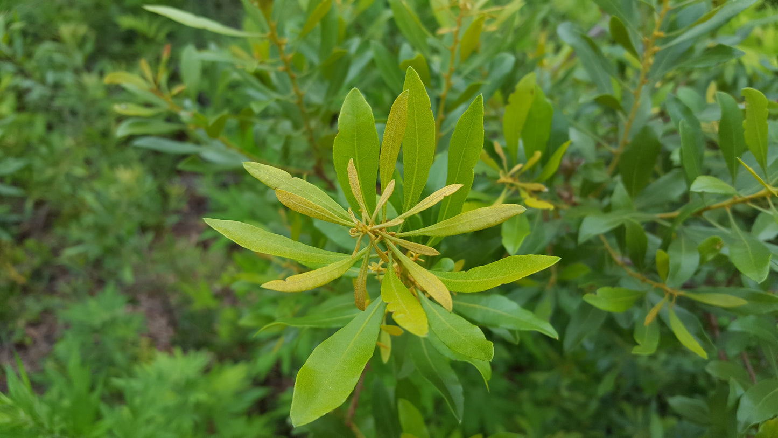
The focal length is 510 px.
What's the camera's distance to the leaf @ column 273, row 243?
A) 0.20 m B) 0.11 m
A) 0.20 m
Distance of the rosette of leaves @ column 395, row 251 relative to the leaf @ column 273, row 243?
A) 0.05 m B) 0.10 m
A) 0.05 m
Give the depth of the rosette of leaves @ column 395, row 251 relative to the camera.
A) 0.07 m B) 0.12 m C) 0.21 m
C) 0.21 m
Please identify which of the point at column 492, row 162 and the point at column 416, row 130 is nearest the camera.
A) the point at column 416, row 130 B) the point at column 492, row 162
A) the point at column 416, row 130
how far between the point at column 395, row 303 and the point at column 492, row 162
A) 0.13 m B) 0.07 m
A) 0.13 m
